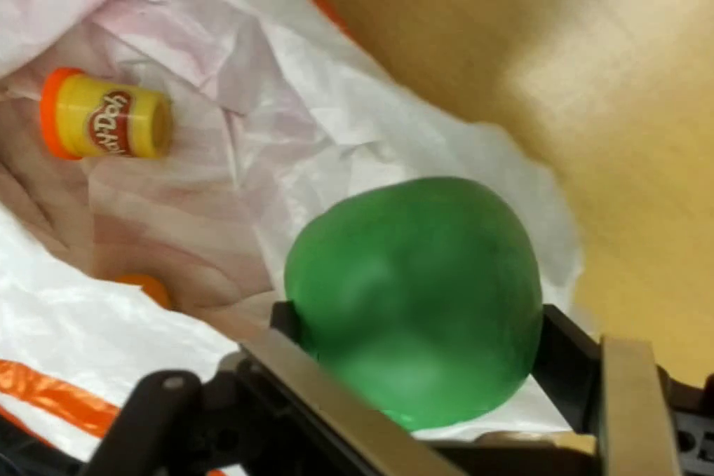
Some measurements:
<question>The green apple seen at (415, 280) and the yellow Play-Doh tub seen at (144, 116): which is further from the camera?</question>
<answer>The yellow Play-Doh tub.</answer>
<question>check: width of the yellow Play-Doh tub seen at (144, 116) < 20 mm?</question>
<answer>No.</answer>
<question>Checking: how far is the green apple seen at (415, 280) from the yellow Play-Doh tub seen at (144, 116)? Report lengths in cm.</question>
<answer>20.3 cm.</answer>
